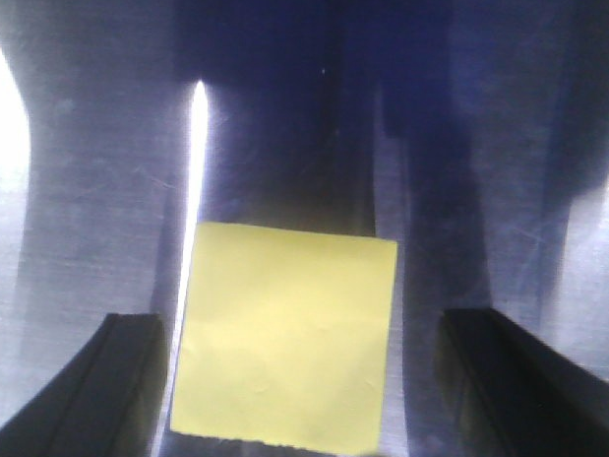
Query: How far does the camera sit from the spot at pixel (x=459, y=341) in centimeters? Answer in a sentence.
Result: The camera is separated from the spot at pixel (x=459, y=341) by 10 centimeters.
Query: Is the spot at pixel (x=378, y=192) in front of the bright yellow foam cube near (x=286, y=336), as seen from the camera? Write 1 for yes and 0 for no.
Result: 0
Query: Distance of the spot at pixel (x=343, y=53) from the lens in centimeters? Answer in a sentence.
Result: In camera coordinates, the spot at pixel (x=343, y=53) has a depth of 21 centimeters.
